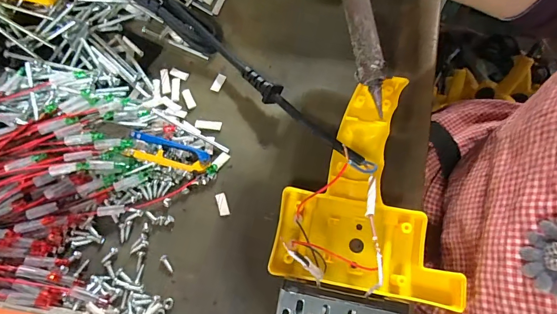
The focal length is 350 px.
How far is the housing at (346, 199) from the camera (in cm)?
25.6
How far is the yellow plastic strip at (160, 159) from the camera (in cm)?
27.4
